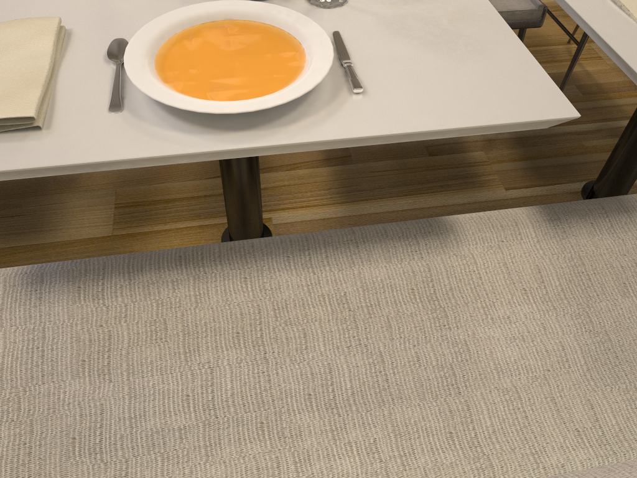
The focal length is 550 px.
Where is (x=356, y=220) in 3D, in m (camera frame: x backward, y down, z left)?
(-1.69, 0.01, -0.12)

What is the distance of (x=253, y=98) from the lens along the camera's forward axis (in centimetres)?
80

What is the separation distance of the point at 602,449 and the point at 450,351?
253mm

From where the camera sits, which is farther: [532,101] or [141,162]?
[532,101]

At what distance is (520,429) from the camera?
2.71ft

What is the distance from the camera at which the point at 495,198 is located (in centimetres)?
177

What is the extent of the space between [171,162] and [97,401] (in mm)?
366

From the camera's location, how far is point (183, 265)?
3.01ft

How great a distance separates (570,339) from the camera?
905 mm

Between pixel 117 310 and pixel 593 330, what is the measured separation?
2.55 feet

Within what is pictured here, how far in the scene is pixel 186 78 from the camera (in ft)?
2.70

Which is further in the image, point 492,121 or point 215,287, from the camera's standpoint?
point 215,287

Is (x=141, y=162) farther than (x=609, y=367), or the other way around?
(x=609, y=367)

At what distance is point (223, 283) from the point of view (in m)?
0.91

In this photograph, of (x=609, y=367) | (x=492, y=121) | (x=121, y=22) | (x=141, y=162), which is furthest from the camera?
(x=121, y=22)

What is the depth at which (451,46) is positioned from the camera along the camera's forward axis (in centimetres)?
95

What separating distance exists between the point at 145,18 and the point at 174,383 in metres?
0.62

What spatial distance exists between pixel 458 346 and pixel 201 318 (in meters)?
0.41

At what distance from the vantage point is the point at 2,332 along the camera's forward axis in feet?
2.76

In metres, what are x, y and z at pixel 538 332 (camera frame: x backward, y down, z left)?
(-0.91, 0.19, -0.36)

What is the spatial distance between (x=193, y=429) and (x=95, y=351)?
0.19 meters

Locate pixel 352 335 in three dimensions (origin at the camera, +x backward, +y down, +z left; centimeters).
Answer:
(-88, 19, -5)

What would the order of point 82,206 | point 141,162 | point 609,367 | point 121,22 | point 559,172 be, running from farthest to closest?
1. point 559,172
2. point 82,206
3. point 121,22
4. point 609,367
5. point 141,162
